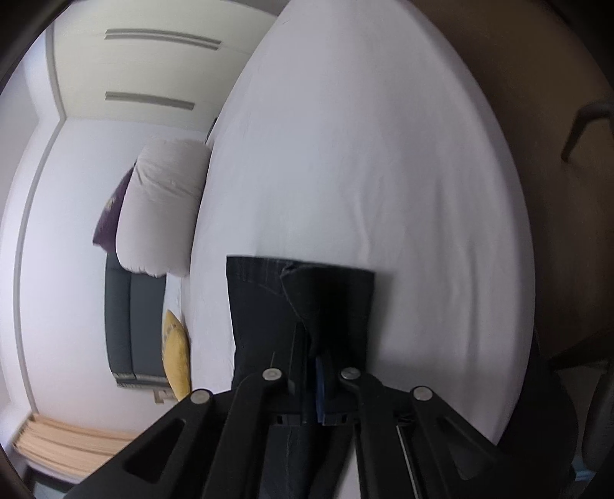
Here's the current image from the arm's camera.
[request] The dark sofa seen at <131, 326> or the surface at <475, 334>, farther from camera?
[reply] the dark sofa seen at <131, 326>
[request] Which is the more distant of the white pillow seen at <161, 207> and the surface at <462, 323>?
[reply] the white pillow seen at <161, 207>
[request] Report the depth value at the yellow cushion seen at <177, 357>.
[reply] 32.8 inches
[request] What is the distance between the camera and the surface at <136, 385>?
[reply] 51.2 inches
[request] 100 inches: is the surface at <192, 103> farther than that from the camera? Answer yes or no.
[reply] no
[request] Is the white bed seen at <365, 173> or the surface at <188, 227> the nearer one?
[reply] the white bed seen at <365, 173>
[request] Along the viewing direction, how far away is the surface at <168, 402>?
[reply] 58.7 inches
